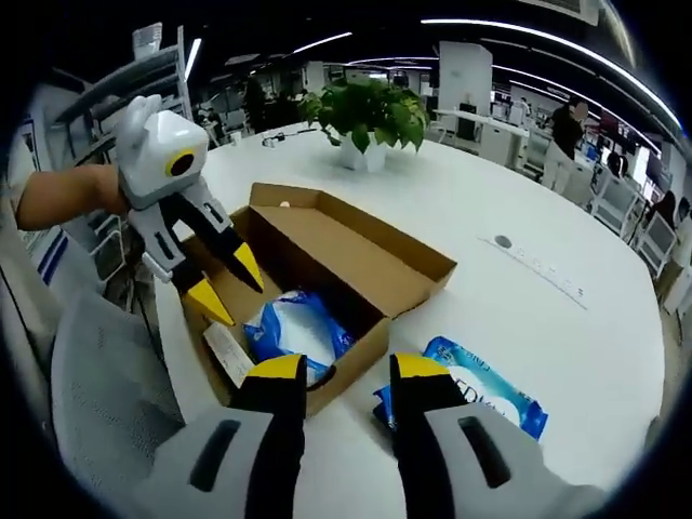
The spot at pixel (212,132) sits 13.1 feet from the camera.
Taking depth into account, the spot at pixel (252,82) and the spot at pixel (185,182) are 22.0 feet apart.
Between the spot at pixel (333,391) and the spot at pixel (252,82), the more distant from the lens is the spot at pixel (252,82).
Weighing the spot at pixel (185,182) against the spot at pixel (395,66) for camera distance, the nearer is the spot at pixel (185,182).
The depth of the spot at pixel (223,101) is 14.3 feet.
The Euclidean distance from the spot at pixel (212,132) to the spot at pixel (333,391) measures 18.7 feet.
